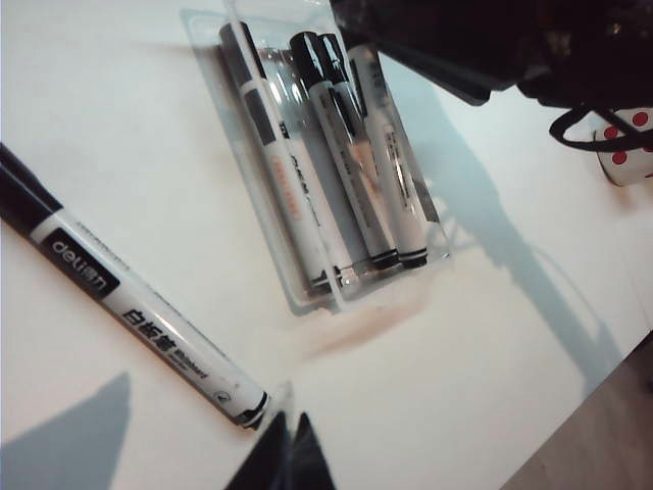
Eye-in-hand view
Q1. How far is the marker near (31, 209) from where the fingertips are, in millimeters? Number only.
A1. 123

